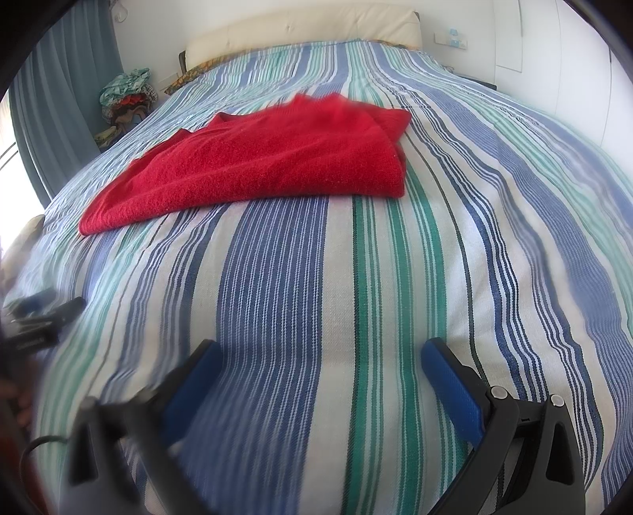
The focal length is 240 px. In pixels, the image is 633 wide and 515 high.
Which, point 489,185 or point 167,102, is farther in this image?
point 167,102

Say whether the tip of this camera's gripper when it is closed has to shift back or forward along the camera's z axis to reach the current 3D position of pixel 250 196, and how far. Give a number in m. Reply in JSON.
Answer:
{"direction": "forward", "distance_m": 0.022}

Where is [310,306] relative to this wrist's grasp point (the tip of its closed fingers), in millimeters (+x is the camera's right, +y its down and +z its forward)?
(-6, -21, -24)

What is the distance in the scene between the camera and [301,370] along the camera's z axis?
9.3 centimetres

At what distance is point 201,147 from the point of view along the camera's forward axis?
0.193 metres

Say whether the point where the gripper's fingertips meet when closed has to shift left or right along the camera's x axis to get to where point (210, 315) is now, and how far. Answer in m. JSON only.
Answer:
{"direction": "left", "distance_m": 0.053}

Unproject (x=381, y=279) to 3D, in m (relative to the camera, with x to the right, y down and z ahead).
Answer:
(0.028, 0.004, 0.109)

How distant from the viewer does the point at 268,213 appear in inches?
5.59

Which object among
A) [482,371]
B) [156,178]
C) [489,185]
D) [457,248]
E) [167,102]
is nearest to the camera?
[482,371]

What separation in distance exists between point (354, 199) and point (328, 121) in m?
0.138

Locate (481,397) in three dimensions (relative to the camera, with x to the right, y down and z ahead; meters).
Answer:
(0.051, 0.040, 0.057)

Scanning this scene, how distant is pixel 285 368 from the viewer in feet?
0.307

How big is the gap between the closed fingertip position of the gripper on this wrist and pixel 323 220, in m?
0.066

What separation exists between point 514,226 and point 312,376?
0.146 metres

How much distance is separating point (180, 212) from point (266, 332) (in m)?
0.124

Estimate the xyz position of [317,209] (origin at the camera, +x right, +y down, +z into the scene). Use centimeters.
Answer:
(-0.2, -3.6, 14.1)

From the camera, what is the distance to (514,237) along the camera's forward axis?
11.1 cm

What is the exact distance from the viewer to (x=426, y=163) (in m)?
0.173

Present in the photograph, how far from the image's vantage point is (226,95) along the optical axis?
0.816m

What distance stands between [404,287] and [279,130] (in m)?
0.189

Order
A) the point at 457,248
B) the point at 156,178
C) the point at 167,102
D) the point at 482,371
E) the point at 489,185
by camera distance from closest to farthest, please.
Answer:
the point at 482,371 < the point at 457,248 < the point at 489,185 < the point at 156,178 < the point at 167,102

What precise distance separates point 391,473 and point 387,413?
0.025 m

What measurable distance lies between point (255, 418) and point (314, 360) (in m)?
0.034

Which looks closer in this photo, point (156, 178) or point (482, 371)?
point (482, 371)

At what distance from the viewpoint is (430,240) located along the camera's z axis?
0.120 m

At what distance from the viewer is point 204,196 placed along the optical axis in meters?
0.155
